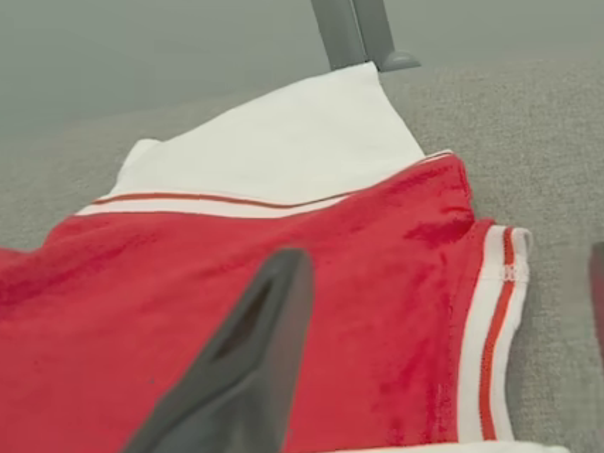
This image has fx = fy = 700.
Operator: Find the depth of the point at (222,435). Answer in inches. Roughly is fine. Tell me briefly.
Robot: The distance from the camera to the point at (222,435) is 3 inches.
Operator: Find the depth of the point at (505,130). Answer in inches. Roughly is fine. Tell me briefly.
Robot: The distance from the camera to the point at (505,130) is 12 inches.
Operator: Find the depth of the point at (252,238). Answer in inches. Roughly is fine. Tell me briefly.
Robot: The distance from the camera to the point at (252,238) is 10 inches.
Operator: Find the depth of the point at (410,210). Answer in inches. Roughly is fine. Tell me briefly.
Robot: The distance from the camera to the point at (410,210) is 10 inches.
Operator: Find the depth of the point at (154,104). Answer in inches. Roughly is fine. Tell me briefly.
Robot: The distance from the camera to the point at (154,104) is 31 inches.
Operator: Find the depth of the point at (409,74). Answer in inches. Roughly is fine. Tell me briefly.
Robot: The distance from the camera to the point at (409,74) is 16 inches.
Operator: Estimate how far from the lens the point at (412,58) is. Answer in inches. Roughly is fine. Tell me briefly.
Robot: Relative to the camera, the point at (412,58) sits at a depth of 28 inches.
